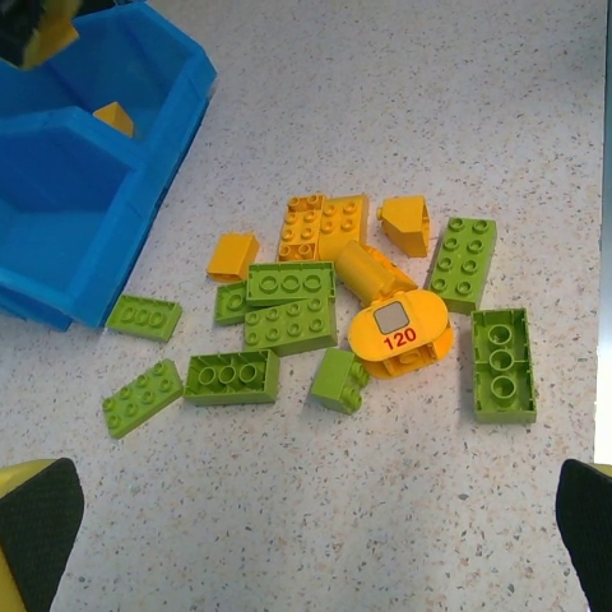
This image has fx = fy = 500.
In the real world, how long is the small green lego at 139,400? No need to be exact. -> 65 mm.
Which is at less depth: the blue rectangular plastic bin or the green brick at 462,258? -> The green brick.
